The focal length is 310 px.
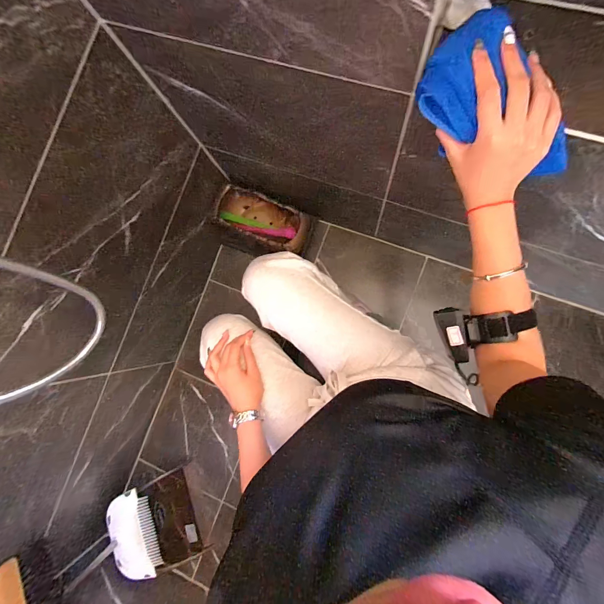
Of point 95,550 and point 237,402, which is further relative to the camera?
point 95,550

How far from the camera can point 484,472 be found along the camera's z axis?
0.186 m

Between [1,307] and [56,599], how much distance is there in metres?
0.797

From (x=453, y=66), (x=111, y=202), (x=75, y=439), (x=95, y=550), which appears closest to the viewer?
(x=453, y=66)

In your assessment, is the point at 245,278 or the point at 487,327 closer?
the point at 487,327

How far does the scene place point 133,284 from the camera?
68.4 cm

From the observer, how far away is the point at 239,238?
85.6cm

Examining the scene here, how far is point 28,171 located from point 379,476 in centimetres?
56.2

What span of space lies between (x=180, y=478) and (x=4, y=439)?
1.696ft

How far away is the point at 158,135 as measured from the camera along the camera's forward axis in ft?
1.993

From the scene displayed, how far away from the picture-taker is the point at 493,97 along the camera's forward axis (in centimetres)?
30.0

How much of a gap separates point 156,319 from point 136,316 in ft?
0.249

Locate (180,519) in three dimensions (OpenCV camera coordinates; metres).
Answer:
(-0.352, 0.629, 0.911)

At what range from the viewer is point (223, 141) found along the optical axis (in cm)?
74.0

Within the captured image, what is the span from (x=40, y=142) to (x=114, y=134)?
12.1 centimetres

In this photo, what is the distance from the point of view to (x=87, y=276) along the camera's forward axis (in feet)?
1.879

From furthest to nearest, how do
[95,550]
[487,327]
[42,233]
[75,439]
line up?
[95,550]
[75,439]
[42,233]
[487,327]

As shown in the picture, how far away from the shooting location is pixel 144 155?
0.598 meters

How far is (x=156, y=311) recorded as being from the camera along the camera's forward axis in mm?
809

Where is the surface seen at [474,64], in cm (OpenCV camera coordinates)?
(16.6, -22.8, 30.2)

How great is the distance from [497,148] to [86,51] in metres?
0.544

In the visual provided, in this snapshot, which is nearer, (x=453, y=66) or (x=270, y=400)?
(x=453, y=66)

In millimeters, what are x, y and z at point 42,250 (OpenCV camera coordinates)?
(-397, -78, 481)
